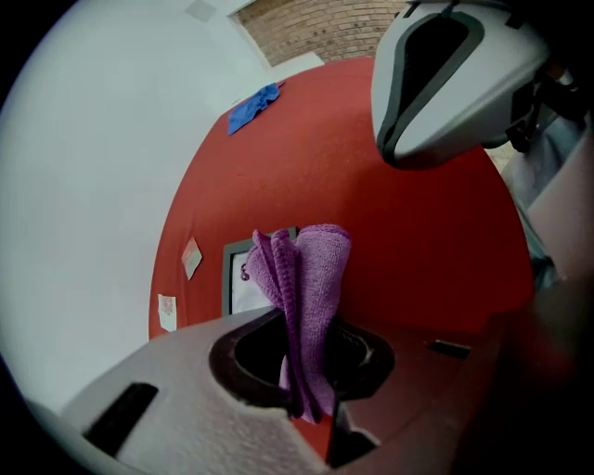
- The spot at pixel 178,275 closer than the spot at pixel 269,205?
- no
- The spot at pixel 223,230 closer than the spot at pixel 174,211?
- yes
- The spot at pixel 292,203 closer than the spot at pixel 398,212?
- no
- From the camera, how far is the spot at pixel 361,153?
- 165 millimeters
- Could you work out the distance between the spot at pixel 223,230 and the spot at pixel 269,205?
- 98 millimeters
